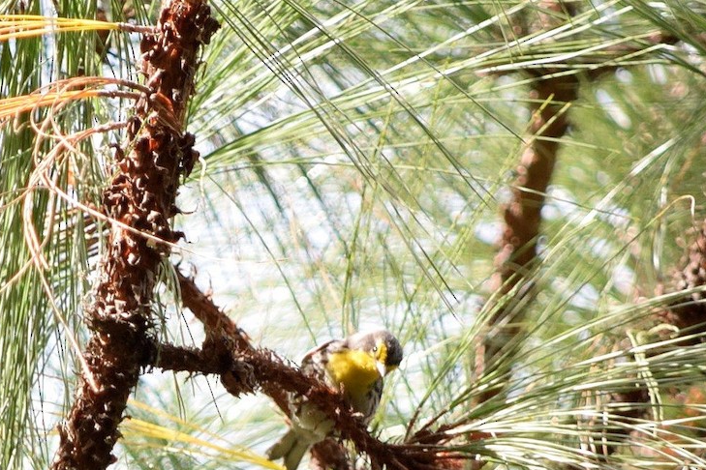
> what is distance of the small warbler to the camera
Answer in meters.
Looks like 1.123 metres.
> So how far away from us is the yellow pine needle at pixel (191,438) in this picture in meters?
The camera is 0.996 metres from the yellow pine needle at pixel (191,438).
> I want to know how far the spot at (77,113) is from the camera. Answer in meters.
Roughly 0.811 metres from the viewpoint.
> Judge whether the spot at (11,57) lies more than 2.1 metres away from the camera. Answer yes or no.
no
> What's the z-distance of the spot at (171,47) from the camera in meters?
0.753 metres.
